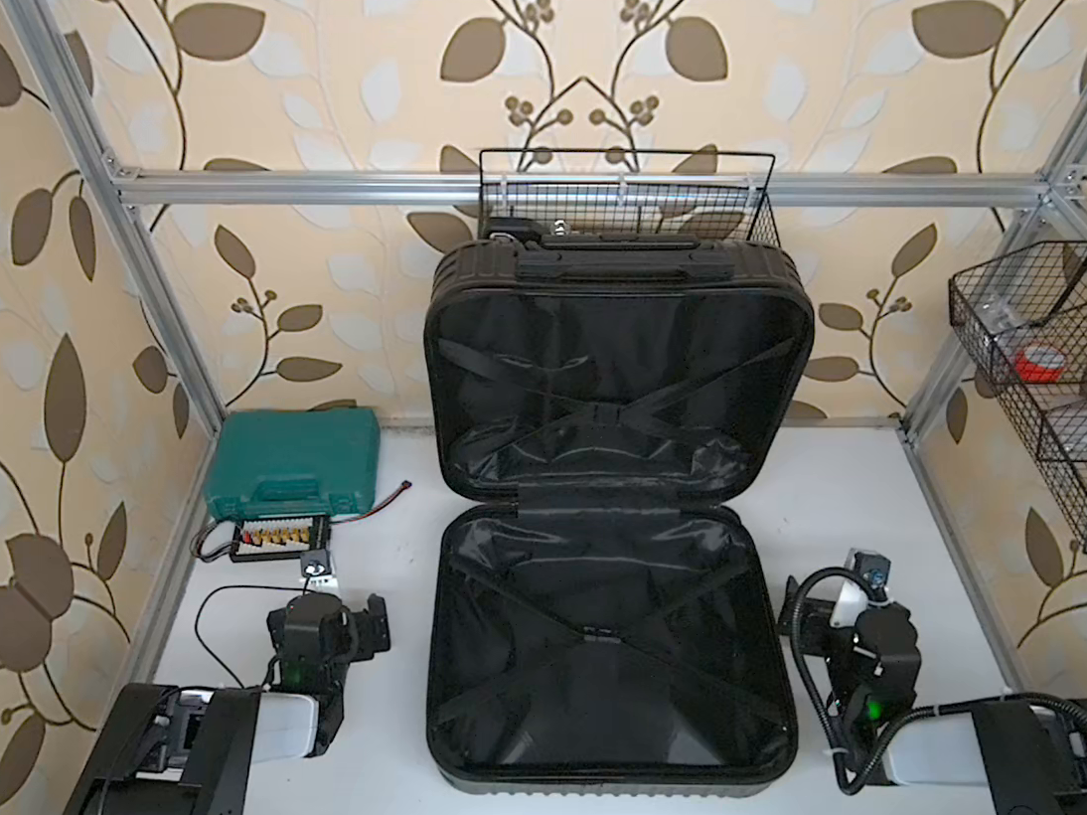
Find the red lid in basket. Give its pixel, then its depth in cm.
(1043, 364), 82.7 cm
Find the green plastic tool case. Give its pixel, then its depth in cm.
(265, 463), 113.3 cm
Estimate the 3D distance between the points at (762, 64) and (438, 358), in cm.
50.7
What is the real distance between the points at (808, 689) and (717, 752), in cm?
17.4
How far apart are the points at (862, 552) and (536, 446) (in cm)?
44.1
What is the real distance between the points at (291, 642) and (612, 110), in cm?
71.6
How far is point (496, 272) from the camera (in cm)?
74.7
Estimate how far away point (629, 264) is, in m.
0.738
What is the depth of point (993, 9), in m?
0.802
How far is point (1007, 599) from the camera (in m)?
1.069
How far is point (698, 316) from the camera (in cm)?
86.9
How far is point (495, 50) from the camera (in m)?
0.835
